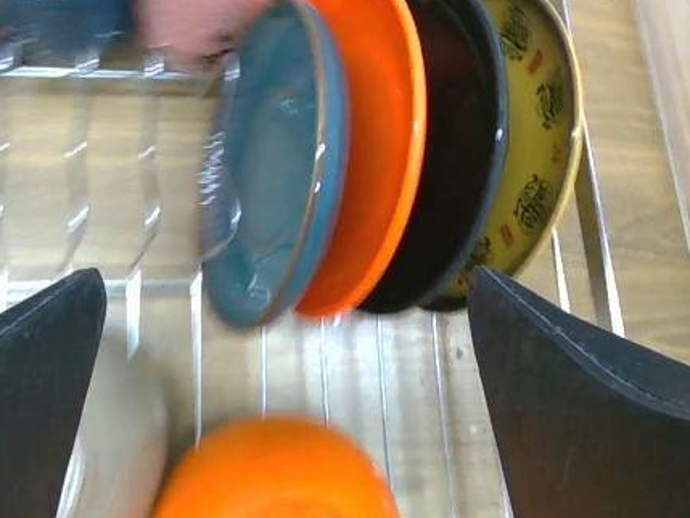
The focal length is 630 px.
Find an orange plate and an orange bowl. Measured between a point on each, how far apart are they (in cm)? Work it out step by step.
Orange plate: pixel (361, 4), depth ≈ 25.3 cm
Orange bowl: pixel (279, 499), depth ≈ 24.4 cm
Offset across the image ≈ 19.7 cm
Depth offset = 25.3 - 24.4 = 0.9 cm
Straight-line distance = √(offset across the image² + depth offset²) = √(19.7² + 0.9²) = 19.7 cm
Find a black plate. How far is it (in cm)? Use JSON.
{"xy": [468, 94], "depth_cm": 23.4}
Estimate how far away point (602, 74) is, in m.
0.417
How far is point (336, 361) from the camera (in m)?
0.337
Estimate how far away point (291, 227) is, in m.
0.229
